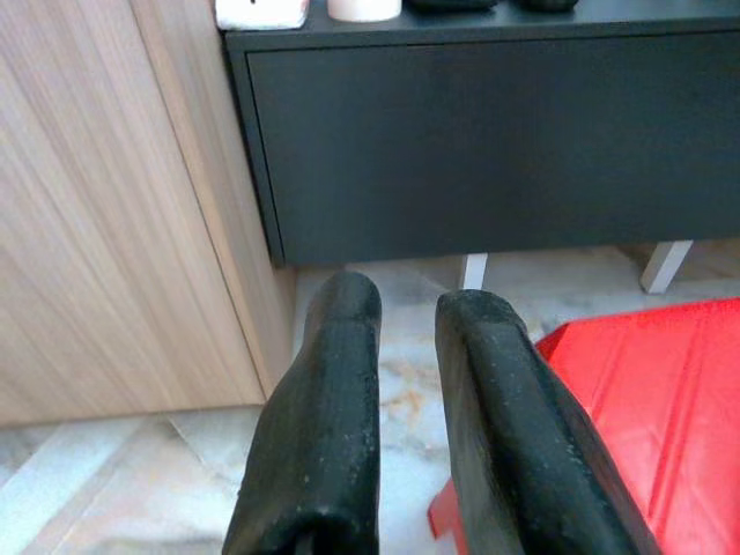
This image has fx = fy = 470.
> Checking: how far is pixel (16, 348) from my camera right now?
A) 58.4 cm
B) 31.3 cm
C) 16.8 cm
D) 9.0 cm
A)
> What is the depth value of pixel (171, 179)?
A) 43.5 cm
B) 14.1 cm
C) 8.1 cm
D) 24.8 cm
A)
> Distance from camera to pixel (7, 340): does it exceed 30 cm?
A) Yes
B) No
A)
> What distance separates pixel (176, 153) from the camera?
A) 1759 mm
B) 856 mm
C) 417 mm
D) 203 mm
C)
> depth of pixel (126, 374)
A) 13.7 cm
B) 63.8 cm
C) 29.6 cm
B)
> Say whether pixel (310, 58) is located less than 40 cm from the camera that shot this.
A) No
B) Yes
A)
